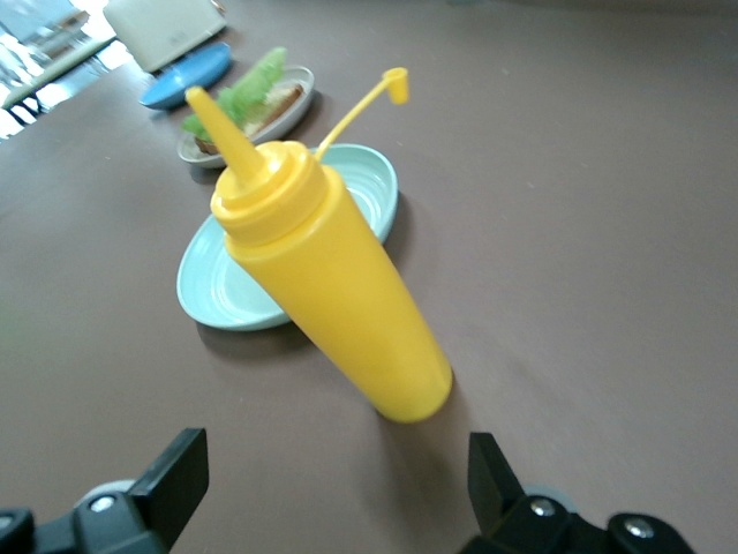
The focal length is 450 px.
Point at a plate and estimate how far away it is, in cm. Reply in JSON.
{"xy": [219, 294], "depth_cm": 35.8}
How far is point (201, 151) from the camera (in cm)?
56.7
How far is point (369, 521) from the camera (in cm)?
20.9
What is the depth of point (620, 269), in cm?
24.1
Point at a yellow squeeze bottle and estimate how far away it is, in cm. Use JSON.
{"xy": [298, 231], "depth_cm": 13.9}
